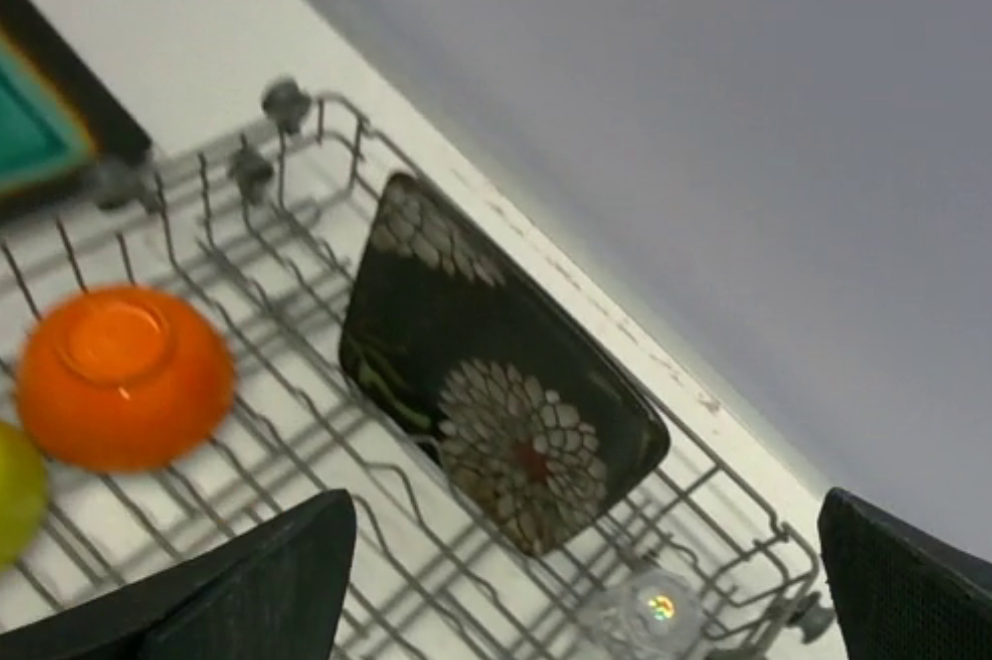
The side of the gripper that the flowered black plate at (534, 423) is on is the left.
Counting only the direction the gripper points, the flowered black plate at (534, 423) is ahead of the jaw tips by 0.189 m.
